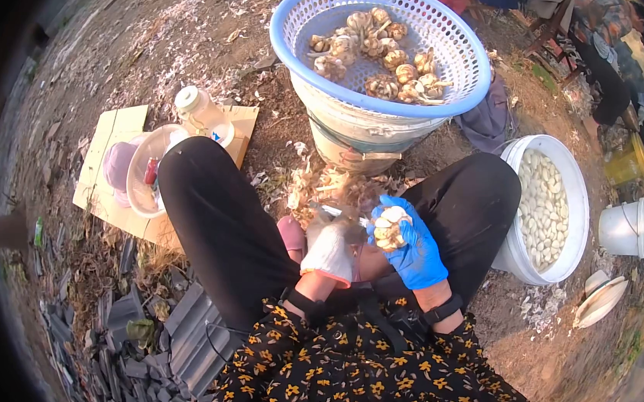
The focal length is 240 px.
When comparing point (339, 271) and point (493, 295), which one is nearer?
point (339, 271)

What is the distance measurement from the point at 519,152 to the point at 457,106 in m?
0.199

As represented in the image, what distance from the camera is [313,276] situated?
1.089ft

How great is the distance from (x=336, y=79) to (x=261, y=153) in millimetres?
426

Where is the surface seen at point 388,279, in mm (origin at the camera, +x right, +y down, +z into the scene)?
(107, 130, 362)

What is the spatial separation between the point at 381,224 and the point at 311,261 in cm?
11.4

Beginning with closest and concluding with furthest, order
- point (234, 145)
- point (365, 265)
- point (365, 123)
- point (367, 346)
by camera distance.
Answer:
point (367, 346)
point (365, 123)
point (365, 265)
point (234, 145)

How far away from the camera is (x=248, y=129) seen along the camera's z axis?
701 mm

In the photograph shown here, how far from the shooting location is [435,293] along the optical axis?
0.300 meters

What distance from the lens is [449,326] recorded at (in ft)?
0.941

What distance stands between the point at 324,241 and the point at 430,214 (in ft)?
0.573

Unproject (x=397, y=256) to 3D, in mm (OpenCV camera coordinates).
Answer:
(113, 84, 335)

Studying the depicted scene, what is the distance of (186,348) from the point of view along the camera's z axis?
504 mm

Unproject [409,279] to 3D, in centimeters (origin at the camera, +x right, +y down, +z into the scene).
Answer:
(12.8, 11.6, 31.8)

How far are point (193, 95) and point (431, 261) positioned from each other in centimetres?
59.1

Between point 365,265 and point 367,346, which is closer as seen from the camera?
point 367,346

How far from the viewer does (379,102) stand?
0.244 meters

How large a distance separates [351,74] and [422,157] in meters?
0.416

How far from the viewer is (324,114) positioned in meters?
0.351

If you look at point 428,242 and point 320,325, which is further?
point 320,325

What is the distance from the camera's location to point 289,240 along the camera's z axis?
62.2cm

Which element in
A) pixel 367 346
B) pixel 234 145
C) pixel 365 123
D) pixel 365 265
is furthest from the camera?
pixel 234 145

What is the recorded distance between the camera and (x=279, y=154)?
0.705 m
